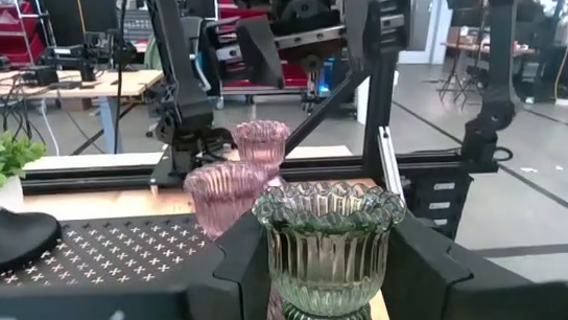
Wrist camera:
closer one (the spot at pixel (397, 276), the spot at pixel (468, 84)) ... The spot at pixel (397, 276).
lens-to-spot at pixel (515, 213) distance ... 2.04m.
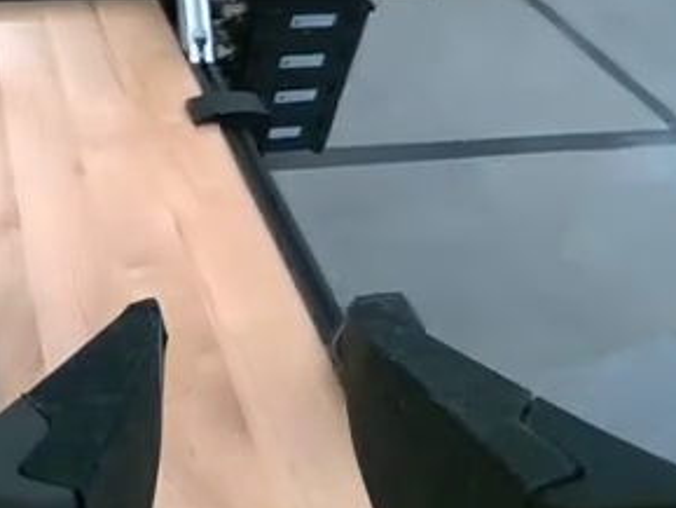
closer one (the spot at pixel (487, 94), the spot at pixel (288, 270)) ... The spot at pixel (288, 270).
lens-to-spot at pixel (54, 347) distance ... 0.37m.
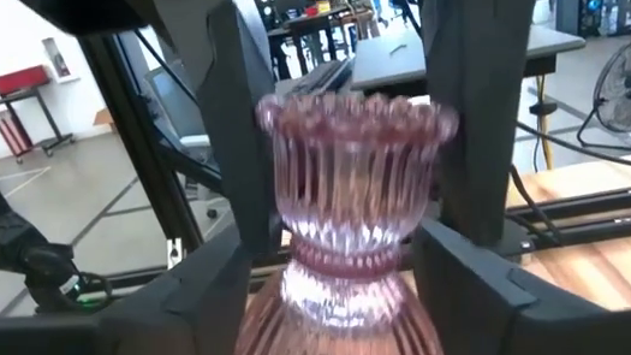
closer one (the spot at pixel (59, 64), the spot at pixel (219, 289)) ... The spot at pixel (219, 289).
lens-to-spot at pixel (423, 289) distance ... 0.09m.
